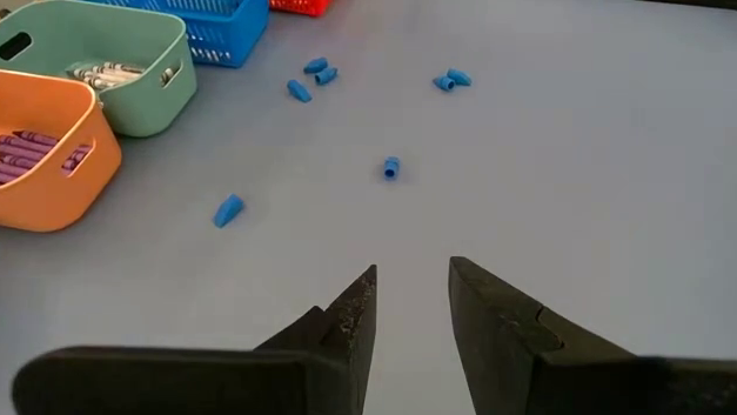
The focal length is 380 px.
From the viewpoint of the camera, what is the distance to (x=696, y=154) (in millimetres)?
317

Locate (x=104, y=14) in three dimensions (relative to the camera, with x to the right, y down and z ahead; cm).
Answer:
(-23.6, -17.2, 33.8)

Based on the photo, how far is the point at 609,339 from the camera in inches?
8.97

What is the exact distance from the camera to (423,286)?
0.811 feet

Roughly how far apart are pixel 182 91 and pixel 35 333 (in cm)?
20.7

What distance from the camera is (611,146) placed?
32.1 cm

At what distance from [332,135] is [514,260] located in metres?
0.176

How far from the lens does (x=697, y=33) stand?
0.421 metres

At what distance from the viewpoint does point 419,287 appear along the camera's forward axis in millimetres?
247

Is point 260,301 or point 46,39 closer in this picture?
point 260,301

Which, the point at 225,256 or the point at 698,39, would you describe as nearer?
the point at 225,256

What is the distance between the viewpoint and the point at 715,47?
0.405 m

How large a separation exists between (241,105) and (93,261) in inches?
6.87

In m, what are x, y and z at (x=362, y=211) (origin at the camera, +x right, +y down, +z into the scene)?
(-0.004, 0.003, 0.281)

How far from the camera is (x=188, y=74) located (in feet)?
1.090

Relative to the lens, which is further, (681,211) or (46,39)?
(46,39)

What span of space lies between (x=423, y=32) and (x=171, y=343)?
0.381 meters

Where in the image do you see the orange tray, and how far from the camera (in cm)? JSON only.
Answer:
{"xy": [71, 160], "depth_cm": 25.1}
